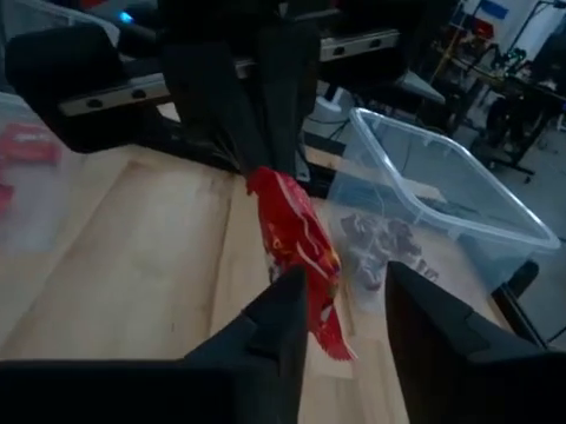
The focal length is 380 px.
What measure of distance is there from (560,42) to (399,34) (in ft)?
17.07

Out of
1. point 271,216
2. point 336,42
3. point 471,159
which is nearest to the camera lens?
point 271,216

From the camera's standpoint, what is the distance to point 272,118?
0.16m

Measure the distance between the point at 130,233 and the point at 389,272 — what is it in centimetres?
35.6

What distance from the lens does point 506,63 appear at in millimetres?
4310

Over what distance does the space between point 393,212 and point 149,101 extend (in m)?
0.25

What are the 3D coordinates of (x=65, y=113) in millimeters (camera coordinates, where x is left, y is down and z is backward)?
(101, -46, -182)

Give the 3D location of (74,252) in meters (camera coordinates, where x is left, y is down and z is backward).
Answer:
(0.190, 0.037, -0.357)

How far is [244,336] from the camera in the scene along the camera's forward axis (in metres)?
0.07

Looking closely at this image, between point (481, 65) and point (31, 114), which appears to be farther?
point (481, 65)

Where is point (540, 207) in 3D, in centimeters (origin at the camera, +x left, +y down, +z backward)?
(-256.2, -4.1, -366.3)

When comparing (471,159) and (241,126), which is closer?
(241,126)

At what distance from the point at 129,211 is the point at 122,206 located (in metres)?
0.01

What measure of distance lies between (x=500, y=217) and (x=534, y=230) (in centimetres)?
5.2

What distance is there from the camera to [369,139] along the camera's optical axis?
42.9 centimetres

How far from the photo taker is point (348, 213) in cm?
48.5

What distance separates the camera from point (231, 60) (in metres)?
0.16

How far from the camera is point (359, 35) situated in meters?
0.20

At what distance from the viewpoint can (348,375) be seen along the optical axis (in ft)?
1.13

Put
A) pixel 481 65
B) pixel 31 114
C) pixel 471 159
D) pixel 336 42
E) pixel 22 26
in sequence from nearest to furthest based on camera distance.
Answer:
pixel 336 42 → pixel 31 114 → pixel 22 26 → pixel 471 159 → pixel 481 65

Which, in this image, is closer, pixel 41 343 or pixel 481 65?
pixel 41 343

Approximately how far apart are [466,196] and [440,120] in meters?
4.37

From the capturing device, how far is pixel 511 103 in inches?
165.07
